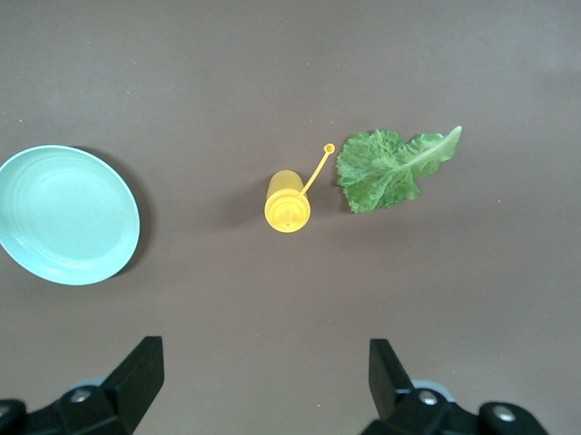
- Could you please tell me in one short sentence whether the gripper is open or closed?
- The gripper is open.
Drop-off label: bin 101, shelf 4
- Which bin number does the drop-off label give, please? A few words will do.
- Bin 101
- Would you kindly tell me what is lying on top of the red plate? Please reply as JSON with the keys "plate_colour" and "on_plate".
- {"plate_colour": "light turquoise, not red", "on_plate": "nothing"}
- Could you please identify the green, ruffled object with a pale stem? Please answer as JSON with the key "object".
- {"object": "lettuce leaf"}
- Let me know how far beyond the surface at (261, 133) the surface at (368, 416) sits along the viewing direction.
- 14.7 centimeters.
